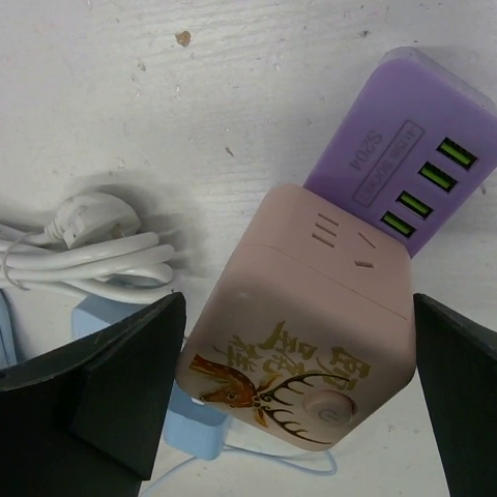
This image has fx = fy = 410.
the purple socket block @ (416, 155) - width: 4.9 cm
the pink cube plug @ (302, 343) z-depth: 10.9 cm
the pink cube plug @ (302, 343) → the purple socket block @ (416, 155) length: 7.2 cm
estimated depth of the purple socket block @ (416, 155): 13.4 cm
